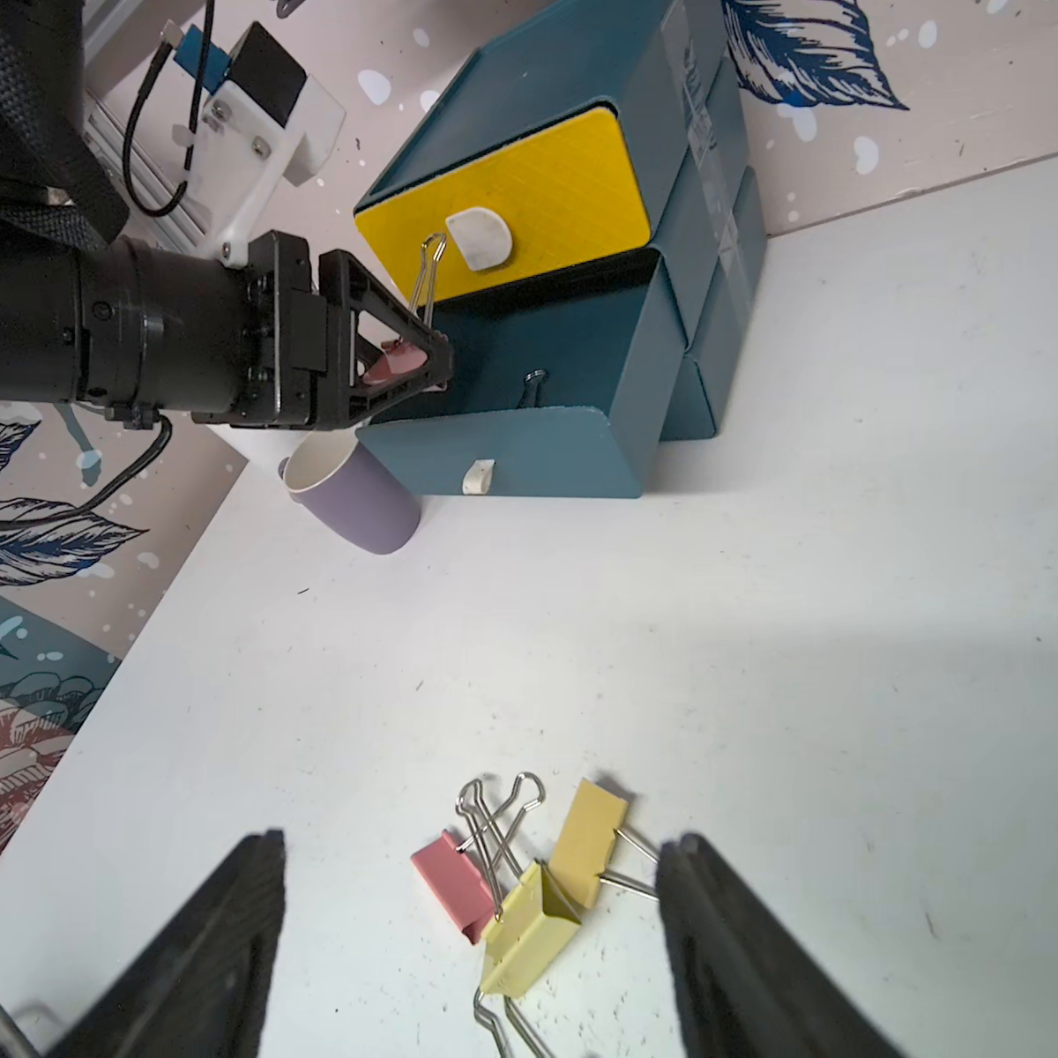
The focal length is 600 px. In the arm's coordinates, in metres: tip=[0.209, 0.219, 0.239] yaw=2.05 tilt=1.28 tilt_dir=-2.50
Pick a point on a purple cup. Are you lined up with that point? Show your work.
Purple cup: pixel (358, 499)
Where the gripper would land if it went straight down: (741, 1039)
Offset right in the picture ~ -0.188 m
Offset up in the picture ~ 0.319 m
Picture right, in the arm's axes = (cos(yaw), sin(yaw)) = (cos(2.05), sin(2.05)) = (-0.461, 0.887)
Picture up, in the arm's axes = (-sin(yaw), cos(yaw)) = (-0.887, -0.461)
Move = offset right * picture right + offset up * picture up = -0.188 * (-0.461, 0.887) + 0.319 * (-0.887, -0.461) = (-0.196, -0.314) m
Target = tip + move = (0.209, 0.219) + (-0.196, -0.314) = (0.013, -0.095) m
Length of the move = sqrt((-0.196)**2 + (-0.314)**2) = 0.370 m
Lined up (within 0.02 m)? 0.370 >= 0.02, so no
